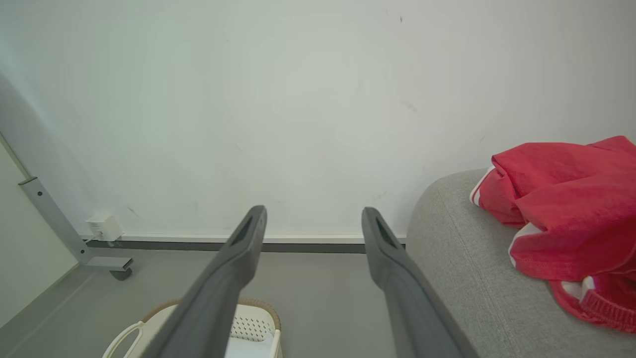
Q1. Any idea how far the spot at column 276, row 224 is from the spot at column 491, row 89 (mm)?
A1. approximately 644 millimeters

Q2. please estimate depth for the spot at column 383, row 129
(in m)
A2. approximately 0.583 meters

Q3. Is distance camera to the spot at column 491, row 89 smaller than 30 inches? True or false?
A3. true

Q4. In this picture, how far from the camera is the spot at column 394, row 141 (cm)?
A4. approximately 59.5 centimeters

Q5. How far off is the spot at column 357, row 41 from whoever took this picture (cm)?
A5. approximately 49.7 centimeters

